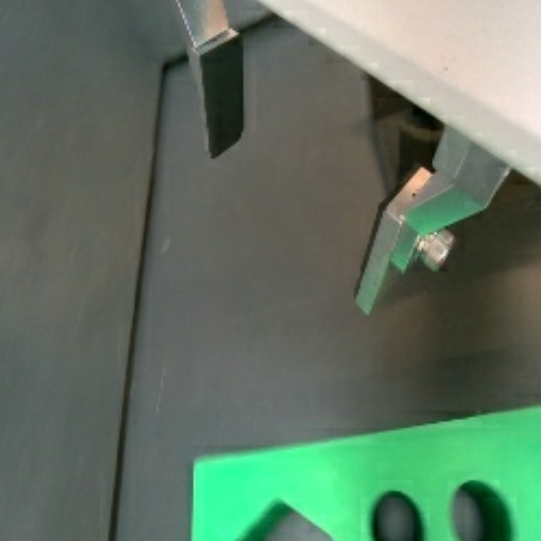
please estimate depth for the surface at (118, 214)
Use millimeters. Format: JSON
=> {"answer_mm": 294}
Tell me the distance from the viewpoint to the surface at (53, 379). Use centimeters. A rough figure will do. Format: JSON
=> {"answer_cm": 23}
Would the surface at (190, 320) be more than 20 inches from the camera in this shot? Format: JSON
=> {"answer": false}
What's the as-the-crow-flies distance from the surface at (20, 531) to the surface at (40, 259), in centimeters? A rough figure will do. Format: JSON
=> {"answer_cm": 13}
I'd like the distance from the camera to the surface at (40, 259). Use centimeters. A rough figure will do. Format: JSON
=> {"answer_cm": 25}
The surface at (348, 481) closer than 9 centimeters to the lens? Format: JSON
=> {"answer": false}
